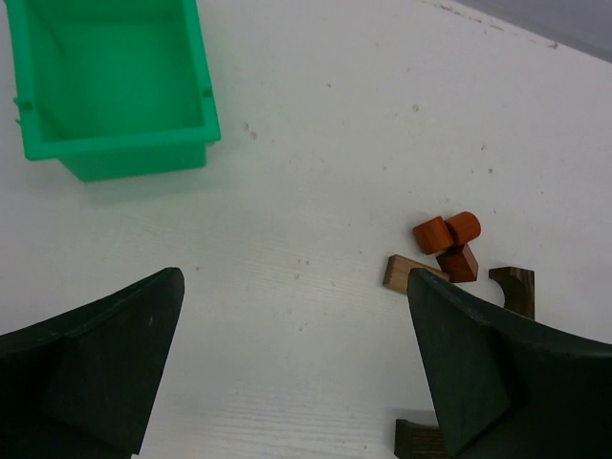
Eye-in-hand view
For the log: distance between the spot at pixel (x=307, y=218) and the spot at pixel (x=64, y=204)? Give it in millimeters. 200 mm.
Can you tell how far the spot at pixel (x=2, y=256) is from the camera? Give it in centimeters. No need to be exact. 28 cm.
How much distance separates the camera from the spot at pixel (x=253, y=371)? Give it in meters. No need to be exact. 0.31 m.
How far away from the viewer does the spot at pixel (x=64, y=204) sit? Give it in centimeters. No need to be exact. 29 cm.
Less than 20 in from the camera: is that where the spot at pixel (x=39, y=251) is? Yes.
